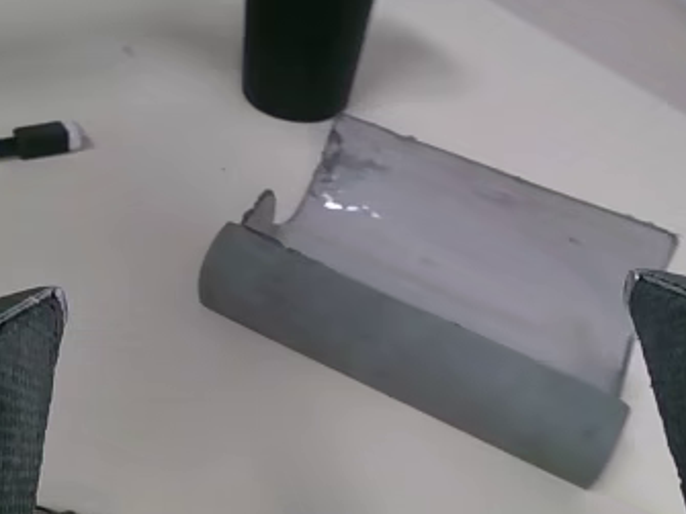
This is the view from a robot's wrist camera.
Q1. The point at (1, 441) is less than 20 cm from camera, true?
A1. Yes.

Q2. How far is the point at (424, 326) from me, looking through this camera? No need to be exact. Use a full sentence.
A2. The z-distance from the camera to the point at (424, 326) is 27 cm.

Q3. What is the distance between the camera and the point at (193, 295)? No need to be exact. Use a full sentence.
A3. From where the picture was taken, the point at (193, 295) is about 31 cm away.

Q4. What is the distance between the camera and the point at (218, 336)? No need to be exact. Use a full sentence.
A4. The point at (218, 336) is at a depth of 29 cm.

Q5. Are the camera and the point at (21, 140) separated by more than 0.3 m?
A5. Yes.

